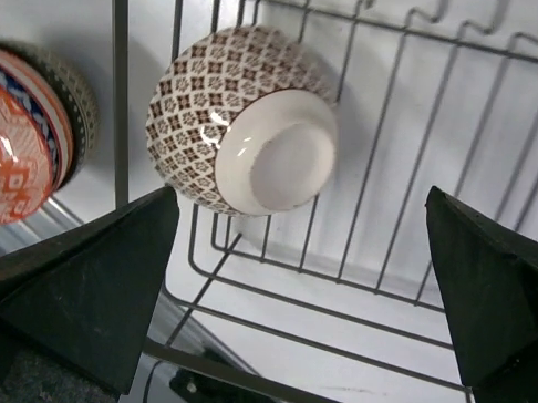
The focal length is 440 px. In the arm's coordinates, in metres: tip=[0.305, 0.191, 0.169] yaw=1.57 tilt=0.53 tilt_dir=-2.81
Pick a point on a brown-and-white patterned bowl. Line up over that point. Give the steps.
Brown-and-white patterned bowl: at (241, 120)
Spot straight below the gripper: (338, 119)
Error right in the picture ≈ -0.039 m
Error up in the picture ≈ 0.009 m
Picture right, in the arm's axes = (cos(yaw), sin(yaw)) = (cos(1.57), sin(1.57)) = (0.001, 1.000)
Picture up, in the arm's axes = (-sin(yaw), cos(yaw)) = (-1.000, 0.001)
Move = error right × picture right + error up × picture up = -0.039 × (0.001, 1.000) + 0.009 × (-1.000, 0.001) = (-0.009, -0.039) m
Target = tip + move = (0.305, 0.191) + (-0.009, -0.039) = (0.296, 0.152) m
Distance to move = √((-0.009)² + (-0.039)²) = 0.040 m
Lined up to begin with (within 0.02 m)? 0.040 ≥ 0.02, so no
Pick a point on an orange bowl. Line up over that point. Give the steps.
Orange bowl: at (2, 175)
Spot straight below the gripper: (338, 119)
Error right in the picture ≈ -0.236 m
Error up in the picture ≈ -0.058 m
Picture right, in the arm's axes = (cos(yaw), sin(yaw)) = (cos(1.57), sin(1.57)) = (0.001, 1.000)
Picture up, in the arm's axes = (-sin(yaw), cos(yaw)) = (-1.000, 0.001)
Move = error right × picture right + error up × picture up = -0.236 × (0.001, 1.000) + (-0.058) × (-1.000, 0.001) = (0.058, -0.236) m
Target = tip + move = (0.305, 0.191) + (0.058, -0.236) = (0.363, -0.045) m
Distance to move = √(0.058² + (-0.236)²) = 0.243 m
Lined up to begin with (within 0.02 m)? 0.243 ≥ 0.02, so no
